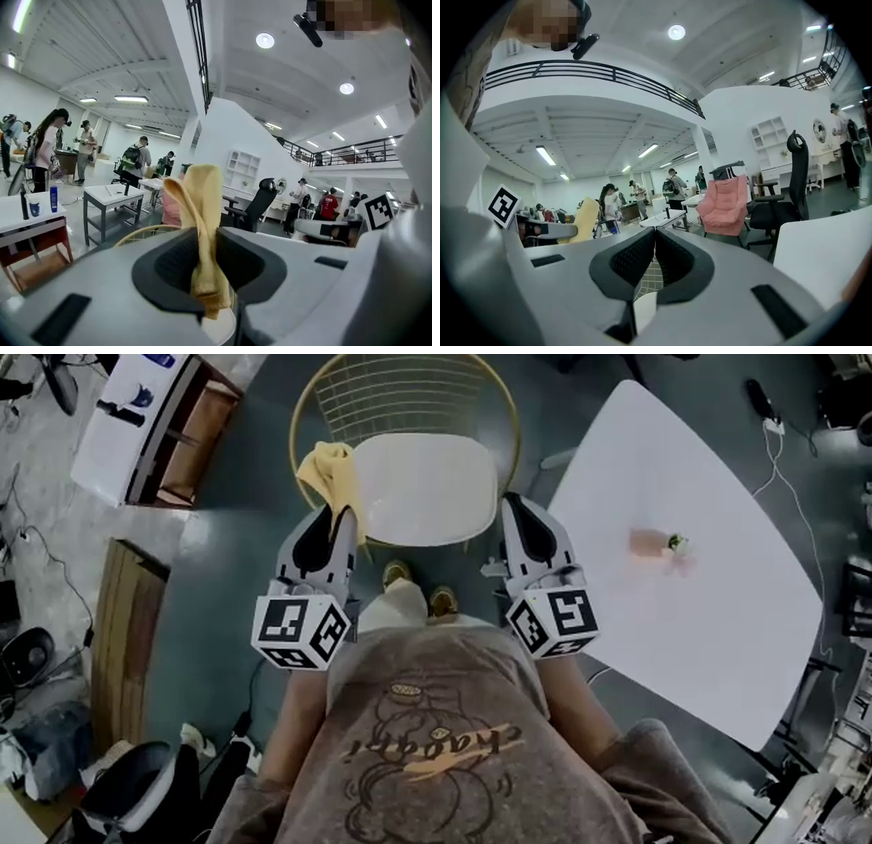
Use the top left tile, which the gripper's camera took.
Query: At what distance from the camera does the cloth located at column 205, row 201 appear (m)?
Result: roughly 0.111 m
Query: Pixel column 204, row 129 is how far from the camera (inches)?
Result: roughly 143.9 in
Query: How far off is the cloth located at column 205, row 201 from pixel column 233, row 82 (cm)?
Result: roughly 709.0 cm
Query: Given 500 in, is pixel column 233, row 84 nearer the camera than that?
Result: yes
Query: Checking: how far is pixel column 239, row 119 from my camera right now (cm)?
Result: roughly 371.1 cm
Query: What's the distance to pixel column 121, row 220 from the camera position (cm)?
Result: roughly 103.9 cm
